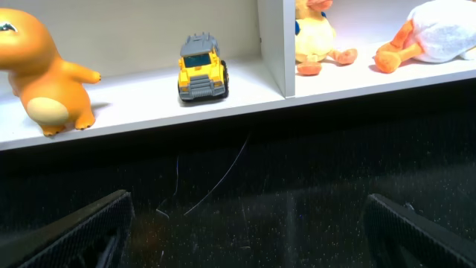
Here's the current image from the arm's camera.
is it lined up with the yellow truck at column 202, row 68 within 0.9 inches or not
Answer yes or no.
no
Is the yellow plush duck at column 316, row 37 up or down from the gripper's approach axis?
up
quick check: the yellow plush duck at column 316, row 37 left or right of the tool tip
right
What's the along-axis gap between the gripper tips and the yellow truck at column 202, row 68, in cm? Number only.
23
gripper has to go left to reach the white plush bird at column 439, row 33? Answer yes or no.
no
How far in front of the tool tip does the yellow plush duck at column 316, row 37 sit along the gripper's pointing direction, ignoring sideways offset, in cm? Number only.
31
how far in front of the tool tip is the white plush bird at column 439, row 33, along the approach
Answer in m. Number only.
0.25
